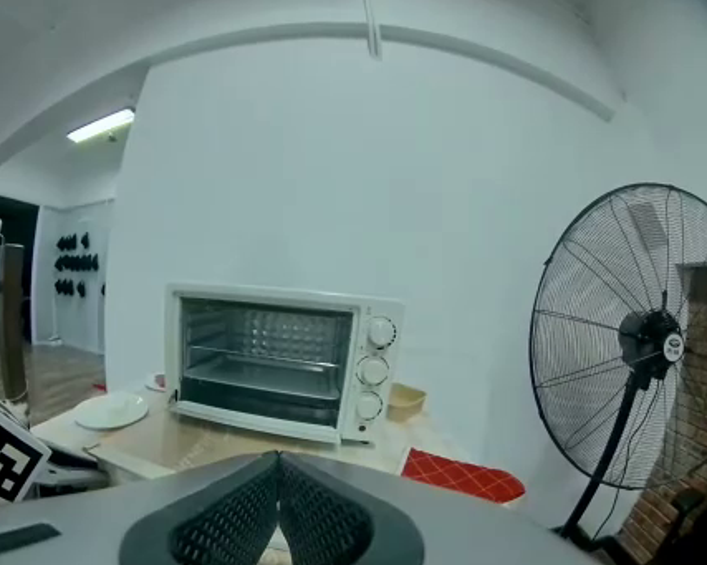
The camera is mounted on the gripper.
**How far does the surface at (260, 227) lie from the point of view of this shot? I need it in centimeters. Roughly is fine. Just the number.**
77

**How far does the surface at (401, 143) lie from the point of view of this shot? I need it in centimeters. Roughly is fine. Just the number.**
83

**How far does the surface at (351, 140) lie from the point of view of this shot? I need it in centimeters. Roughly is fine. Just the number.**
82

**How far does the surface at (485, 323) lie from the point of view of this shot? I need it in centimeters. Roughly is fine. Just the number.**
81

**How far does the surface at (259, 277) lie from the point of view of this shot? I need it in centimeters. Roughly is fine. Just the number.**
75

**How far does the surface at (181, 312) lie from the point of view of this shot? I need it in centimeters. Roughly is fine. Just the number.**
38

